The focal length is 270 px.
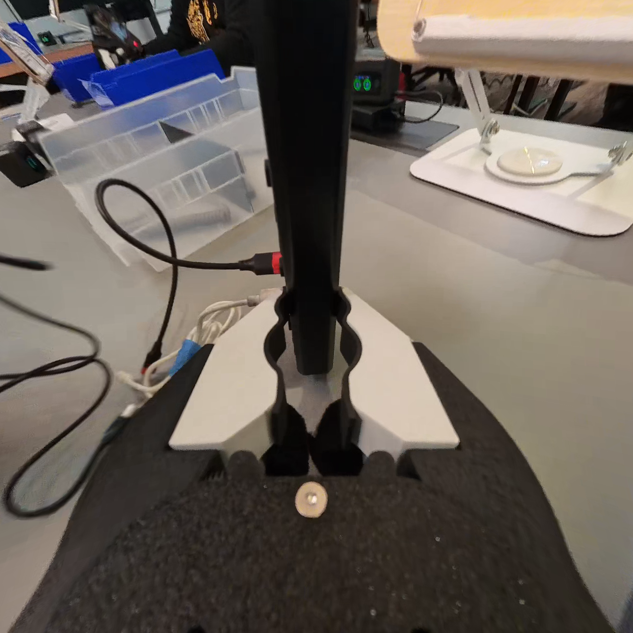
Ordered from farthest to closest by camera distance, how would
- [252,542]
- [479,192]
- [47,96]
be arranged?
[47,96] → [479,192] → [252,542]

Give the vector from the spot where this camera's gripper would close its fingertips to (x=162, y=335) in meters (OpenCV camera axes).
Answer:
(-0.131, 0.032, 0.074)

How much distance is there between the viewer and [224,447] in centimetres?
6.3

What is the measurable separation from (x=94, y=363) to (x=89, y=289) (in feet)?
0.359

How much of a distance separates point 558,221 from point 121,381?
0.410m

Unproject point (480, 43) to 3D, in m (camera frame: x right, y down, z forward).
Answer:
(0.122, -0.204, 0.198)

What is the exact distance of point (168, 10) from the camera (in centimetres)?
288.1

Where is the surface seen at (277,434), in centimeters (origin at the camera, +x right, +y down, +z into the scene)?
(-1.1, 3.4, 7.6)

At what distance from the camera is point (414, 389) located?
76 mm

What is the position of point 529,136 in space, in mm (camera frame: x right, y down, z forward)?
(282, -238, 351)

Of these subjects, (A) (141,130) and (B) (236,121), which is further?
(A) (141,130)

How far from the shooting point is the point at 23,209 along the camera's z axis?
44.5 cm

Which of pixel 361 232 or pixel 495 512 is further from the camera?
pixel 361 232

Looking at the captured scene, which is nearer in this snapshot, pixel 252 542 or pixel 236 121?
pixel 252 542

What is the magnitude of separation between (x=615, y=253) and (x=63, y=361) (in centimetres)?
48.0

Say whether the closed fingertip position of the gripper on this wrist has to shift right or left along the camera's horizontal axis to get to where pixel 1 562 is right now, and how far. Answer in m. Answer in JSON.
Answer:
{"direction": "left", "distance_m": 0.176}

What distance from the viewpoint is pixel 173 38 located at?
3.437 ft

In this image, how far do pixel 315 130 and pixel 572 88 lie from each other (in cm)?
333.3

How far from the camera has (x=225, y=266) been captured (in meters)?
0.205

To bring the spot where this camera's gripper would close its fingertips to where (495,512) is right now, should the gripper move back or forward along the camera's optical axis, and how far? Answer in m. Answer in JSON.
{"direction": "back", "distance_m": 0.101}

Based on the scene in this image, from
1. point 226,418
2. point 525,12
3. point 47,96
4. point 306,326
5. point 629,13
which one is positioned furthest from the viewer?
point 47,96

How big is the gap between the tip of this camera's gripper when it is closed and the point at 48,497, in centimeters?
21.2

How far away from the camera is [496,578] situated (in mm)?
41

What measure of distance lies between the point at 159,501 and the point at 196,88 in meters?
0.509

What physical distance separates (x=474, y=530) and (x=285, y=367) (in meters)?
0.163

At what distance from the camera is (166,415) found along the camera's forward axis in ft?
0.228

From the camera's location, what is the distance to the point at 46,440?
19.0 centimetres
